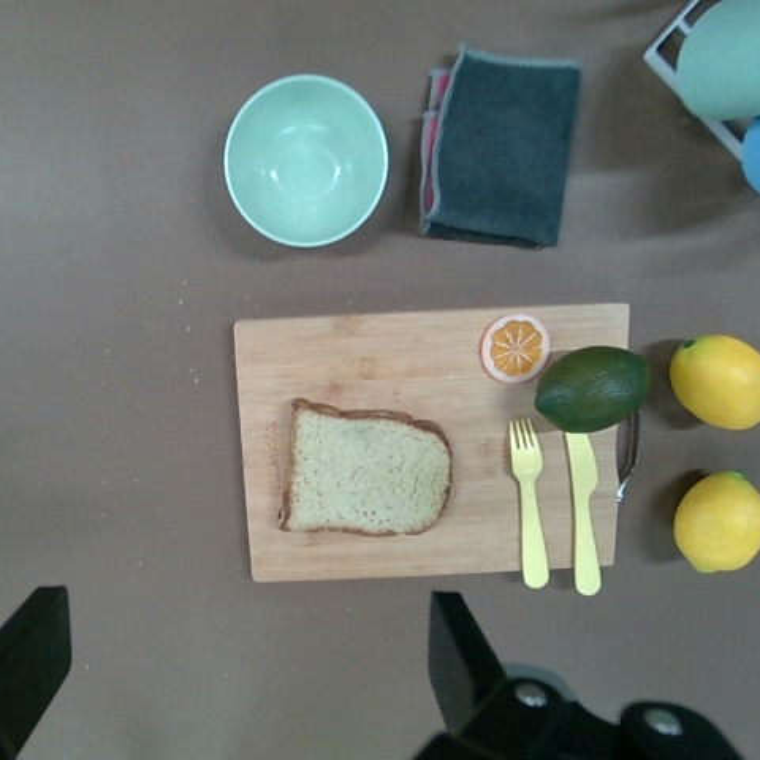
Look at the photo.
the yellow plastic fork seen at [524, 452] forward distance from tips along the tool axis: 13.9 inches
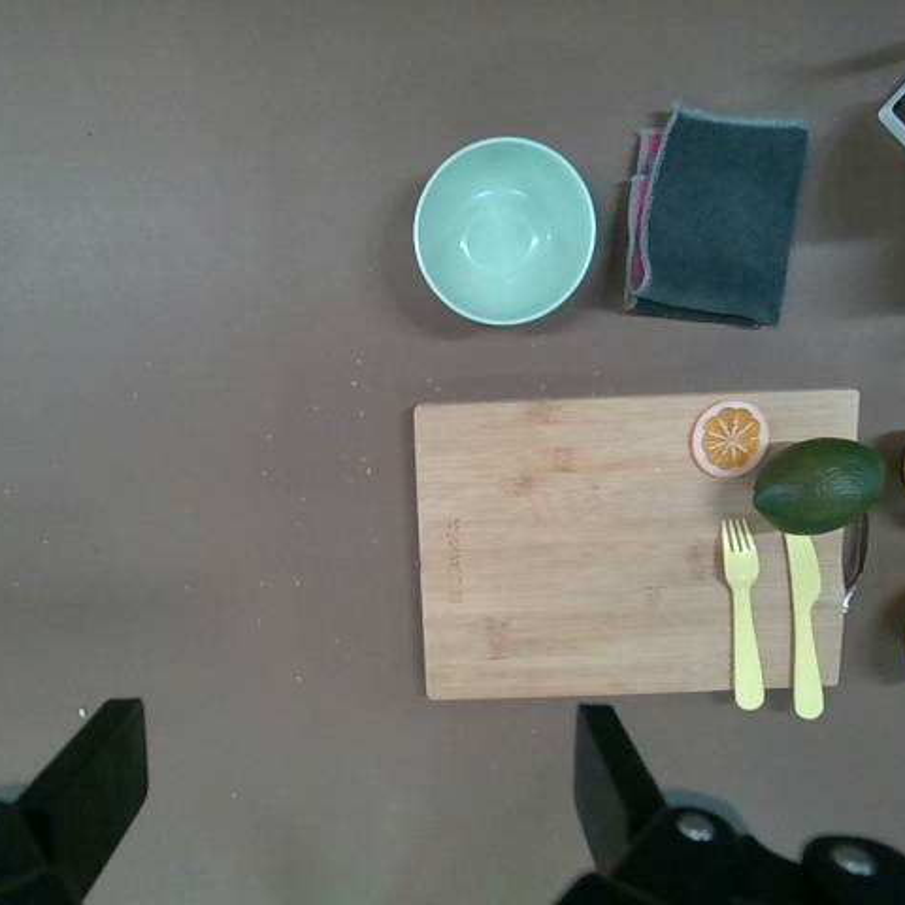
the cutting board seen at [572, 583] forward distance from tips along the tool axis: 15.5 inches
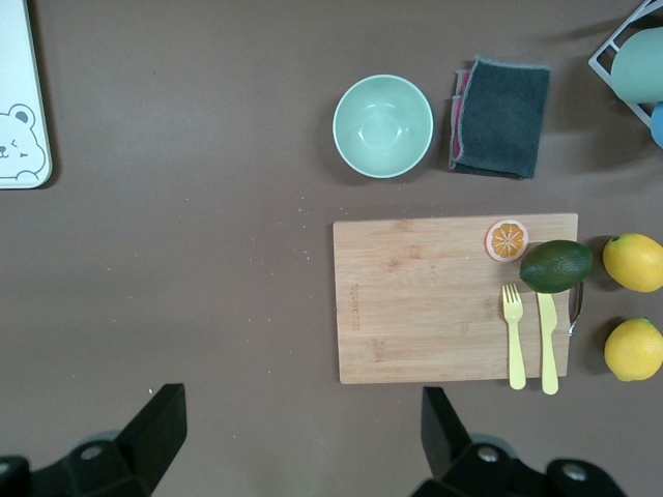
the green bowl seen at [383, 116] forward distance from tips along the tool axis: 14.7 inches
